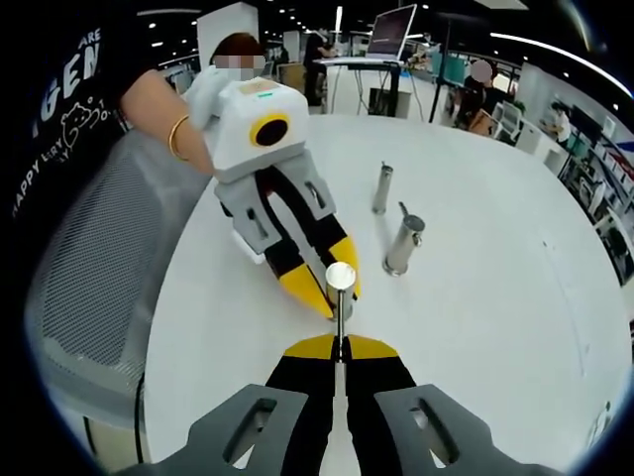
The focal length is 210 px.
### Give me the depth of point <469, 274>. I need it in centimetres.
20.1

### Depth reading at point <431, 251>? I need it in centimetres.
22.1

### How far is point <333, 175> located from point <432, 334>? I need it in centimetres.
25.4

